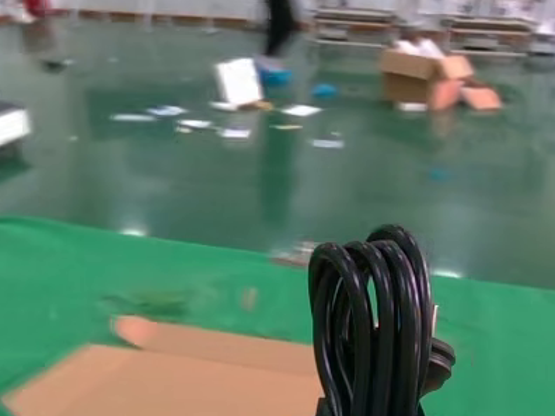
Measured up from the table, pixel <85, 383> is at 3.0 centimeters.
